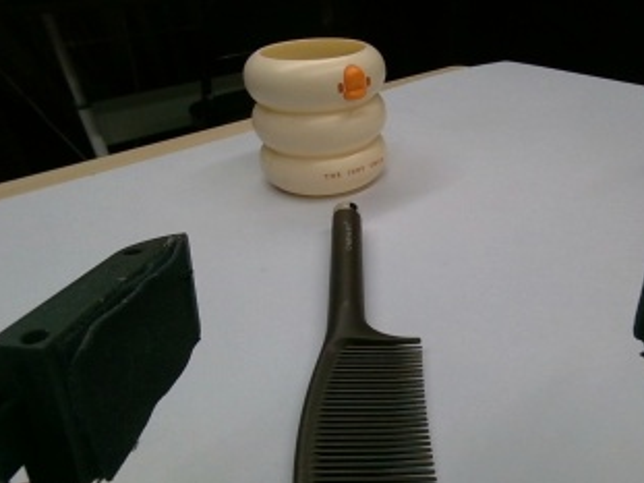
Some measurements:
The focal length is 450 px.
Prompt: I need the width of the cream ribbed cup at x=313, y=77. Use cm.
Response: 9.4

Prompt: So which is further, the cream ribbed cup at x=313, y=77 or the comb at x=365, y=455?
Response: cream ribbed cup

